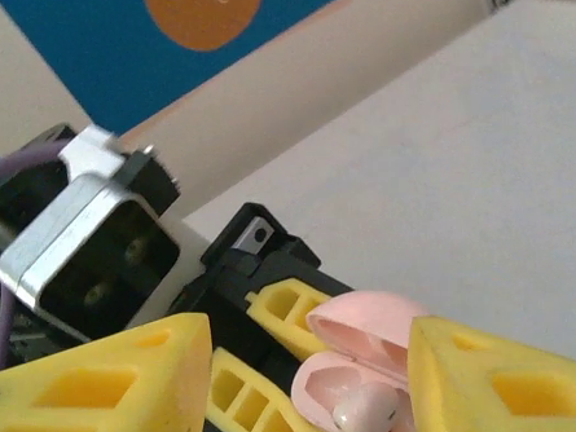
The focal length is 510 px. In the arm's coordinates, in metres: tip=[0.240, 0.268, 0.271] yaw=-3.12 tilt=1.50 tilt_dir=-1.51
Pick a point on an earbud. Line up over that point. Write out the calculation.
Earbud: pixel (364, 414)
Going straight down, the gripper lands: below the picture
Offset right in the picture ≈ -0.006 m
Offset up in the picture ≈ 0.013 m
Picture right, in the arm's axes = (cos(yaw), sin(yaw)) = (cos(-3.12), sin(-3.12)) = (-1.000, -0.022)
Picture up, in the arm's axes = (-sin(yaw), cos(yaw)) = (0.022, -1.000)
Move = offset right * picture right + offset up * picture up = -0.006 * (-1.000, -0.022) + 0.013 * (0.022, -1.000) = (0.006, -0.013) m
Goal = tip + move = (0.240, 0.268) + (0.006, -0.013) = (0.246, 0.255) m
Length of the move = sqrt(0.006^2 + (-0.013)^2) = 0.014 m
Already lined up (within 0.02 m)? 0.014 < 0.02, so yes
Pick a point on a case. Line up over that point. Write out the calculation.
Case: pixel (364, 325)
Going straight down, the gripper lands: below the picture
Offset right in the picture ≈ 0.000 m
Offset up in the picture ≈ 0.033 m
Picture right, in the arm's axes = (cos(yaw), sin(yaw)) = (cos(-3.12), sin(-3.12)) = (-1.000, -0.022)
Picture up, in the arm's axes = (-sin(yaw), cos(yaw)) = (0.022, -1.000)
Move = offset right * picture right + offset up * picture up = 0.000 * (-1.000, -0.022) + 0.033 * (0.022, -1.000) = (0.001, -0.033) m
Goal = tip + move = (0.240, 0.268) + (0.001, -0.033) = (0.241, 0.235) m
Length of the move = sqrt(0.001^2 + (-0.033)^2) = 0.033 m
Already lined up (within 0.02 m)? 0.033 >= 0.02, so no
